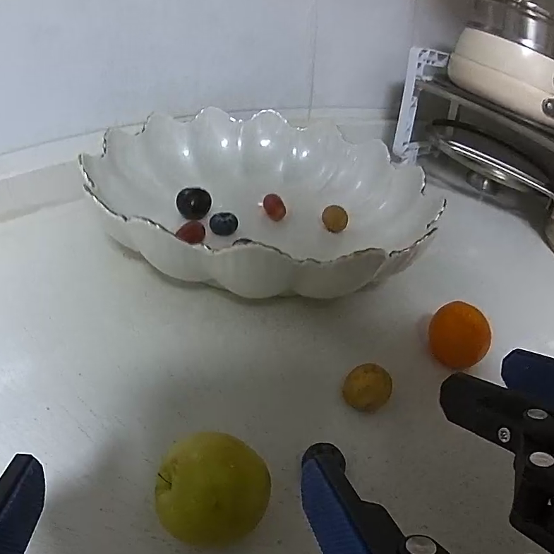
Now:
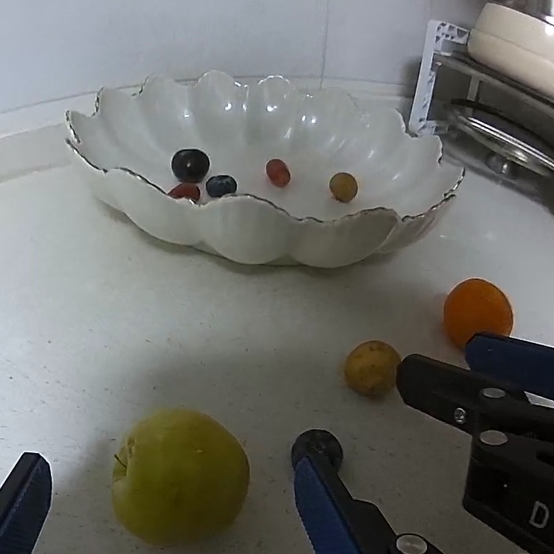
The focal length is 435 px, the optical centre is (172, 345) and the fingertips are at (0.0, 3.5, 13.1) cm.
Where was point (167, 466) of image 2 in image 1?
[205, 480]
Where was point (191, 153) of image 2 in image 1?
[194, 191]
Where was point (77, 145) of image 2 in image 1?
[93, 189]
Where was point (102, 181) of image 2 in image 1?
[121, 227]
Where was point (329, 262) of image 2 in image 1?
[325, 294]
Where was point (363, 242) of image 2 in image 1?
[356, 276]
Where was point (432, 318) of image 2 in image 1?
[418, 339]
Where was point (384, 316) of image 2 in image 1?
[376, 339]
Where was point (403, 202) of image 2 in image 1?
[390, 231]
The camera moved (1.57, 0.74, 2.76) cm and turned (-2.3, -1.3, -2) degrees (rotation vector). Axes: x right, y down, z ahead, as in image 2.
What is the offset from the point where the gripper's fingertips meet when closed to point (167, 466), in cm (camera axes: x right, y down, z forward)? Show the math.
In image 1: (205, 480)
Lens distortion: small
Corrected for the turn = (205, 480) rotated by (2.3, 1.3, 2) degrees = (210, 463)
Parallax in x = 210 - 167 = 43 px
Pixels from centre = 210 - 172 = 38 px
Depth = (focal length · move right - pixels from centre · move ahead) / parallax = (435 · 1.57 - 38 · 2.76) / 43 = (682.95 - 104.88) / 43 = 578.07 / 43 = 13.4 cm
Right of the camera = (x - centre x) · depth / focal length = (167 - 172) · 13.4 / 435 = -0.2 cm
Down from the camera = (y - centre y) · depth / focal length = (466 - 345) · 13.4 / 435 = 3.7 cm
Offset = (right, down, depth) - fingertips = (-0.2, 3.7, 13.4) - (0.0, 3.5, 13.1) = (-0.2, 0.2, 0.3) cm
Between the fingers? yes
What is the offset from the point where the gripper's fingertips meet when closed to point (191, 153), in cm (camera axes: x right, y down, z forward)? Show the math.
In image 1: (194, 191)
Lens distortion: too large to triangulate
Estimated depth ≈ 30.9 cm
Right of the camera ≈ 1.5 cm
Down from the camera ≈ -14.7 cm
Offset = (right, down, depth) - fingertips = (1.5, -14.7, 30.9) - (0.0, 3.5, 13.1) = (1.5, -18.2, 17.8) cm
Between the fingers? no
